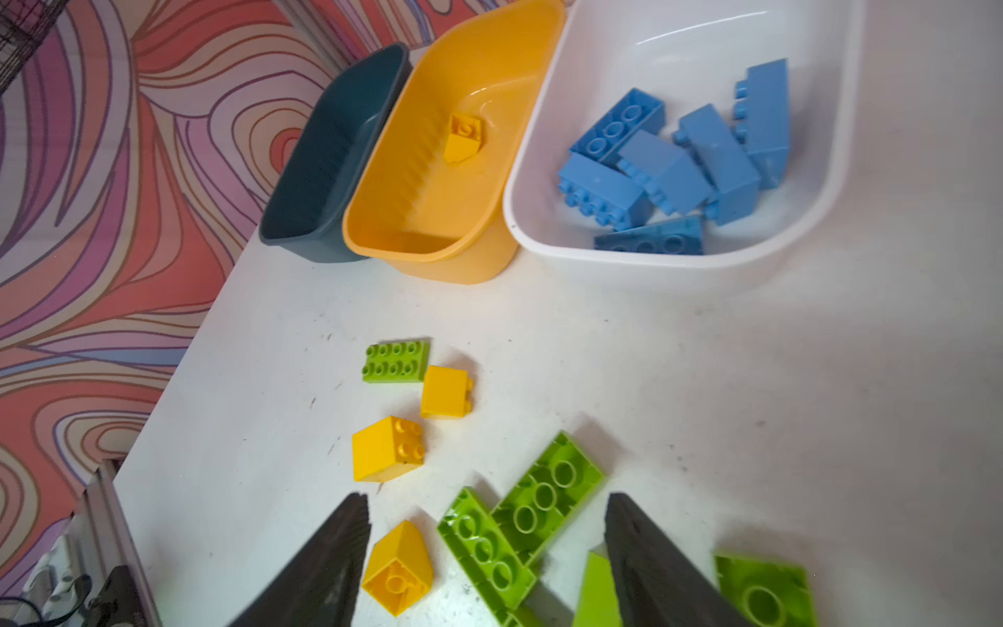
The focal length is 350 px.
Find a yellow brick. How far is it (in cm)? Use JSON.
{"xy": [388, 451], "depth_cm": 24.4}
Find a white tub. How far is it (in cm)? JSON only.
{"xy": [680, 48], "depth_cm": 28.2}
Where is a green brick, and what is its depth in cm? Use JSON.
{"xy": [395, 360], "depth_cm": 30.3}
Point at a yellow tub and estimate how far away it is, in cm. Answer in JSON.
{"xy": [423, 214], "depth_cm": 36.8}
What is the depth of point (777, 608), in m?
0.138
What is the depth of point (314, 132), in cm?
45.2
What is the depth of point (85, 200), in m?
0.464
